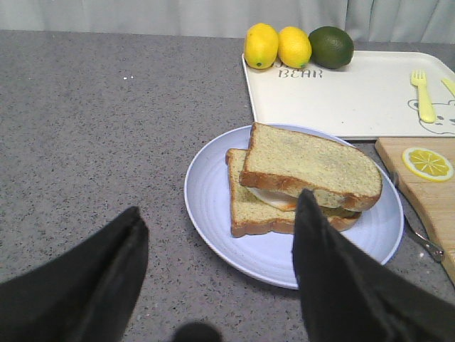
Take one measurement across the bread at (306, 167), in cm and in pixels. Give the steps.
True span ≈ 13.8 cm
Opposite edges: (247, 152), (381, 186)
Span in pixels = sqrt((381 - 247)^2 + (186 - 152)^2) = 138 px
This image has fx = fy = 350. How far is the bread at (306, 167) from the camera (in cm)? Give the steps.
Distance = focal length * true span / span in pixels = 350 * 13.8 / 138 = 35.0 cm
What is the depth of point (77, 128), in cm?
47.8
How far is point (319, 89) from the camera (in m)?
0.586
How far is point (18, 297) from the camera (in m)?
0.066
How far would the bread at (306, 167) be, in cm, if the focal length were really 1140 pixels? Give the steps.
Distance = focal length * true span / span in pixels = 1140 * 13.8 / 138 = 114.0 cm
